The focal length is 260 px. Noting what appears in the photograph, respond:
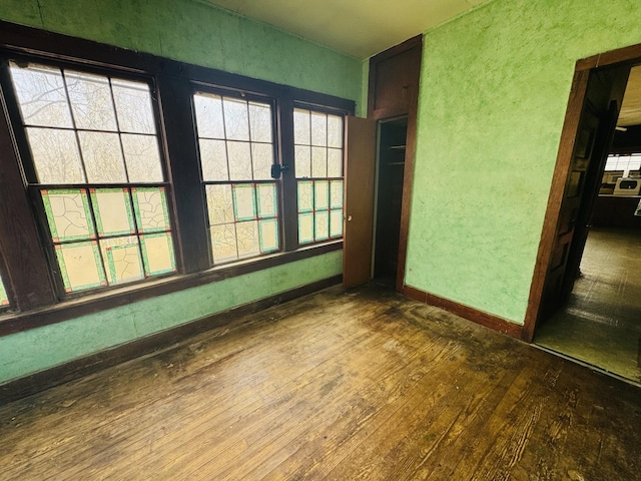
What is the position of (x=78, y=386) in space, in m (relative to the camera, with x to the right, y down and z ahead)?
(-1.74, 1.05, 1.85)

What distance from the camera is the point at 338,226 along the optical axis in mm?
3588

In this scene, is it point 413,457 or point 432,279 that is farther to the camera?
point 432,279

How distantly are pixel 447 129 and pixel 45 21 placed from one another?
3.13 metres

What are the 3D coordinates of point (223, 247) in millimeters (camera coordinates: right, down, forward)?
(-965, 65, 2564)

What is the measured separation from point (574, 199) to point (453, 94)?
59.7 inches

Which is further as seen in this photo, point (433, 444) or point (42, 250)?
point (42, 250)

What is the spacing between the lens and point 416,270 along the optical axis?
10.0 ft

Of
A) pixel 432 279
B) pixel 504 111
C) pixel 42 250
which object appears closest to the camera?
pixel 42 250

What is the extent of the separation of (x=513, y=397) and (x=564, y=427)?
0.26 metres

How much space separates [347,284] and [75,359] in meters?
2.64

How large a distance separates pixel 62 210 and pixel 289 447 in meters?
2.15

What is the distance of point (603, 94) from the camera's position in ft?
7.79

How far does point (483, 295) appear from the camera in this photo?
2539 mm

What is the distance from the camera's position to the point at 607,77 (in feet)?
7.66

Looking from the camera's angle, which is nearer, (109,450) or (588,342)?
(109,450)

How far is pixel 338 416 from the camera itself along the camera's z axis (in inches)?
62.7

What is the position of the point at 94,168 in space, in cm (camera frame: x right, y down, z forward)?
(-164, -52, 186)

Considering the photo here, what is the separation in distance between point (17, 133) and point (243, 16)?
6.24 ft

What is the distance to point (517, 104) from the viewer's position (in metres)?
2.12

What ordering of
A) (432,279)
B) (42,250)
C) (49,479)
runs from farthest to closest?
(432,279)
(42,250)
(49,479)

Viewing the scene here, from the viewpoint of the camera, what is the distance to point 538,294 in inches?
86.6

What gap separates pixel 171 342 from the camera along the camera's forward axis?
7.53 feet
